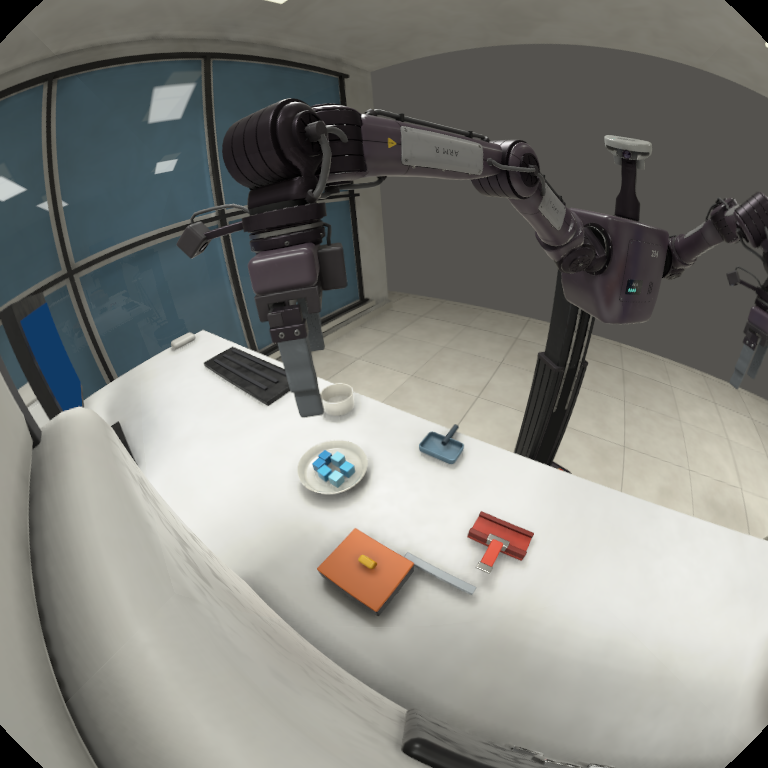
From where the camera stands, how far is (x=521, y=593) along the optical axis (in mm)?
384

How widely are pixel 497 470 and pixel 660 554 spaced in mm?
411

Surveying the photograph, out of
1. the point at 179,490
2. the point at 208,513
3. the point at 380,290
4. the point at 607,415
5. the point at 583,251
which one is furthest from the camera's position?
the point at 380,290

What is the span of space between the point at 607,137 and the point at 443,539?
0.957 m

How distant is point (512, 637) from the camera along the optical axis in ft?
1.068

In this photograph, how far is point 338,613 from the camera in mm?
389

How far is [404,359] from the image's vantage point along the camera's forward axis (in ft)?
9.366

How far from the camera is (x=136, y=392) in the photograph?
98.2cm

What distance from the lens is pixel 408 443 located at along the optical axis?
0.700m

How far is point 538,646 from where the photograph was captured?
11.92 inches

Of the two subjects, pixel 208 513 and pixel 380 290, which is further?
pixel 380 290

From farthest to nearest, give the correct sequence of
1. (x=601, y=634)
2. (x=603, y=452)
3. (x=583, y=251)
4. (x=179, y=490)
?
(x=603, y=452), (x=179, y=490), (x=583, y=251), (x=601, y=634)

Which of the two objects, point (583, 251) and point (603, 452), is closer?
point (583, 251)

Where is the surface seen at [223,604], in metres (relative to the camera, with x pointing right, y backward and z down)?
(-0.094, -0.132, 0.130)

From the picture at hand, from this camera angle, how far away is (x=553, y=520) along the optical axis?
487mm

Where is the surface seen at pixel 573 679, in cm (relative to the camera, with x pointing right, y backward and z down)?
(27.7, -23.9, 43.2)

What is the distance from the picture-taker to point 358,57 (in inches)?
75.85

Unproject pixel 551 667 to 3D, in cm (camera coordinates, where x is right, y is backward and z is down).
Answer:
(24.5, -26.8, 41.5)

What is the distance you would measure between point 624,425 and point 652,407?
0.506 m

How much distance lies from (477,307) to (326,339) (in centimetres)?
203.1

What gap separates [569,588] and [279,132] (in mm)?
671

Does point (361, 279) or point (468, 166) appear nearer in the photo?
point (468, 166)

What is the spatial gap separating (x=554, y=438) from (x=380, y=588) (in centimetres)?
101.9
